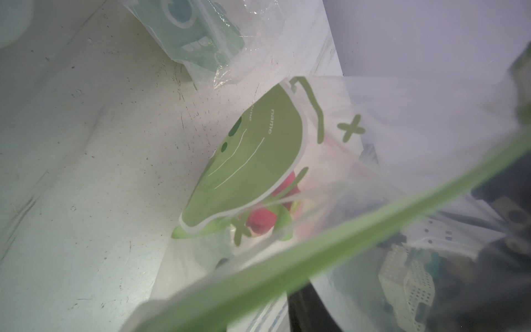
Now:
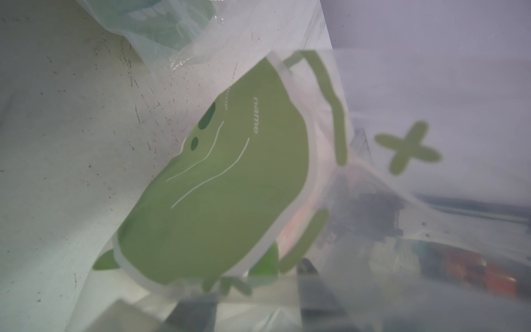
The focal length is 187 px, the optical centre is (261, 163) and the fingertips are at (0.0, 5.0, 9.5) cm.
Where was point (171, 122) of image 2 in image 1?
[206, 129]
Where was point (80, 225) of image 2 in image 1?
[136, 203]
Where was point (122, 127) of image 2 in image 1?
[171, 131]
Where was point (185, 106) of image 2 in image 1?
[216, 117]
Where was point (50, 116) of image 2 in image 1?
[125, 120]
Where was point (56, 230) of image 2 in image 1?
[121, 205]
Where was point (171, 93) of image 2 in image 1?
[207, 106]
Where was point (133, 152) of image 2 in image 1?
[177, 150]
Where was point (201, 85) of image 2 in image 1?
[230, 100]
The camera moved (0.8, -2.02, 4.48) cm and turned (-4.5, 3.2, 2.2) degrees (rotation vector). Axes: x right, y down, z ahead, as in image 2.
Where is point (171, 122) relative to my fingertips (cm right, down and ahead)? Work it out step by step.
Match in image 1: (206, 129)
Lens distortion: small
With the camera's turn undone = (206, 129) rotated by (4.5, -3.2, -2.2) degrees = (192, 115)
Shift in x = 192 - 171 = 21 px
Pixels from centre = 192 - 261 = -69 px
Depth = (focal length * move right - pixels from centre * move ahead) / shift = (187 * 0.8 - (-69) * 4.48) / 21 = (149.6 - (-309.12)) / 21 = 458.72 / 21 = 21.8 cm
Right of the camera ~ -10.5 cm
Down from the camera ~ -4.5 cm
From the fingertips = (right, down, depth) - fingertips = (-10.5, -4.5, 21.8) - (0.0, 5.0, 9.5) = (-10.5, -9.5, 12.3) cm
Between the fingers? no
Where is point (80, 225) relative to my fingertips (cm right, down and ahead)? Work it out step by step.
Match in image 1: (136, 203)
Lens distortion: small
With the camera's turn undone = (136, 203) rotated by (4.5, -3.2, -2.2) degrees = (124, 194)
Shift in x = 124 - 80 = 44 px
Pixels from centre = 124 - 261 = -137 px
Depth = (focal length * move right - pixels from centre * move ahead) / shift = (187 * 0.8 - (-137) * 4.48) / 44 = (149.6 - (-613.76)) / 44 = 763.36 / 44 = 17.3 cm
Right of the camera ~ -16.8 cm
Down from the camera ~ 5.4 cm
From the fingertips = (right, down, depth) - fingertips = (-16.8, 5.4, 17.3) - (0.0, 5.0, 9.5) = (-16.8, 0.4, 7.8) cm
Between the fingers? no
